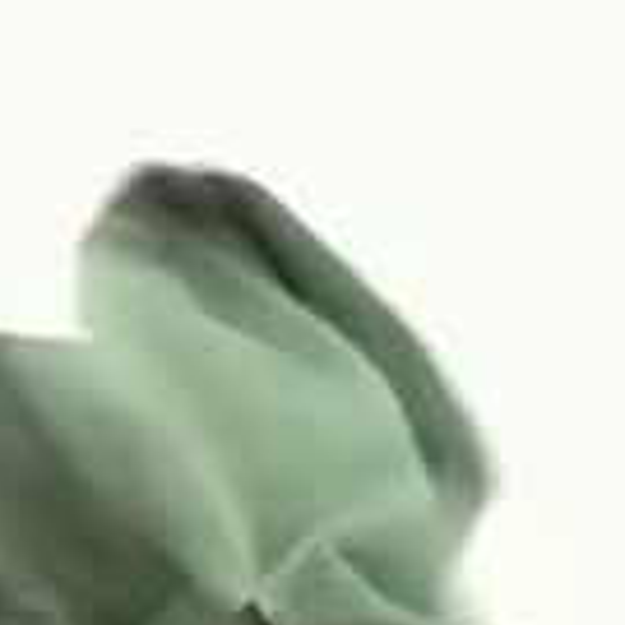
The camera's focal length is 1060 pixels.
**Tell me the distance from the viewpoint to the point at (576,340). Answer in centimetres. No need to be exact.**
46

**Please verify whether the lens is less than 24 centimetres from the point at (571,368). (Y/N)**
N

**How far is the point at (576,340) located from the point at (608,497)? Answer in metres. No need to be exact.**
0.07

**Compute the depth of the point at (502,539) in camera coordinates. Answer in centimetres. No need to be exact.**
45

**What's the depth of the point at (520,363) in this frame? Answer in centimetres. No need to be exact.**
47

